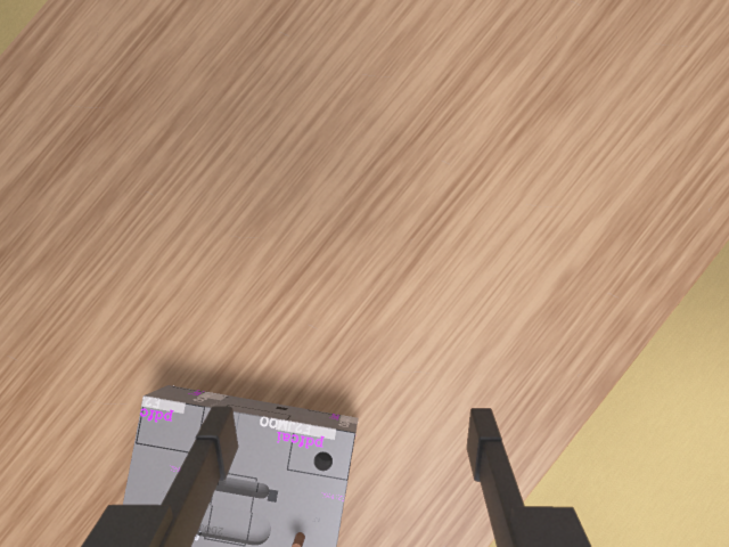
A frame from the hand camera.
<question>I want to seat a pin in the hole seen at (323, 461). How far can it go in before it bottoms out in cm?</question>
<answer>1.8 cm</answer>
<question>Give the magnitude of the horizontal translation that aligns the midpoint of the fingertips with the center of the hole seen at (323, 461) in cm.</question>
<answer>6.7 cm</answer>
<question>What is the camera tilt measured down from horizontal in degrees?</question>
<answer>86 degrees</answer>
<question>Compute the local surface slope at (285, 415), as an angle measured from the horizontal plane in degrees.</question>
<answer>89 degrees</answer>
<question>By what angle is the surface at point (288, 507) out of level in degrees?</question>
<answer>0 degrees</answer>
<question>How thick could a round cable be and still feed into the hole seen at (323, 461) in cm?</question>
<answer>1.3 cm</answer>
